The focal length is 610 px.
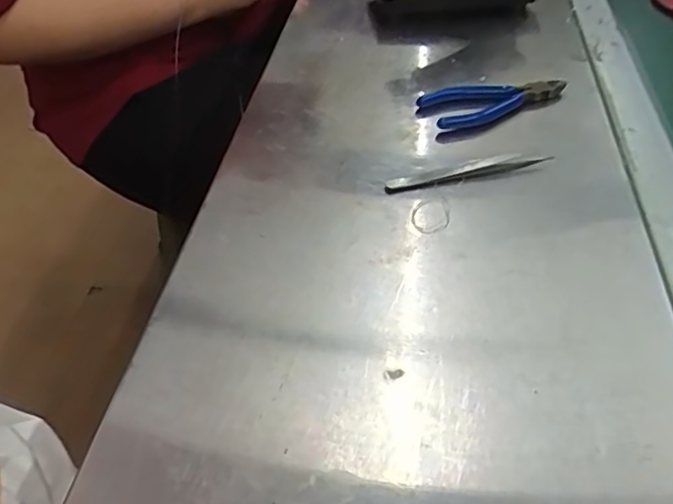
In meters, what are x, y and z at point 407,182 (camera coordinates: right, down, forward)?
(0.051, -0.050, 0.442)

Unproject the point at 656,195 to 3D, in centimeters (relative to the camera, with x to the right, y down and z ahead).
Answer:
(22.0, -3.9, 42.1)

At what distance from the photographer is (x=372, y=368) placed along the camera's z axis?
328 millimetres

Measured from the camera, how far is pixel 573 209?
42.9cm

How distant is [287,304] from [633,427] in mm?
193

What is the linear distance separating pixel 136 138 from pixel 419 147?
17.30 inches

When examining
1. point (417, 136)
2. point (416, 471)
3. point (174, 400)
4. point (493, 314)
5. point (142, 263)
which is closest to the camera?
point (416, 471)

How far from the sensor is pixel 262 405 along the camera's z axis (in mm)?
313

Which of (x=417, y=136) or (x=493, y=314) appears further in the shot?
(x=417, y=136)

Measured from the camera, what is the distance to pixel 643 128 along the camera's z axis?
47.5cm

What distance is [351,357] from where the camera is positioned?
33.4 centimetres

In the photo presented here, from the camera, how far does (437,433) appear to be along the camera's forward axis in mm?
301

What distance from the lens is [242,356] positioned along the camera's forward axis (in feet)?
1.10

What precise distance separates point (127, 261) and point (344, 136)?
40.41 inches

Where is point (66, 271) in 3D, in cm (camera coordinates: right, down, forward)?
(-62.0, 4.5, 140.7)

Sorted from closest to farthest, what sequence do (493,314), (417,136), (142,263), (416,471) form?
(416,471) < (493,314) < (417,136) < (142,263)

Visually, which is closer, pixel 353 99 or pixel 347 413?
pixel 347 413

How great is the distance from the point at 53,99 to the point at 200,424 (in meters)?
0.63

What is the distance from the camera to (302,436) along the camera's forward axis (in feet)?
0.99

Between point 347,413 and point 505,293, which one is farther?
point 505,293

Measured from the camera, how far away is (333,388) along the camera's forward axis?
0.32 m

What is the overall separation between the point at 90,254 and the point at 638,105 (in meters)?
1.23

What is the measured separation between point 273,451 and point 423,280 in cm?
13.8
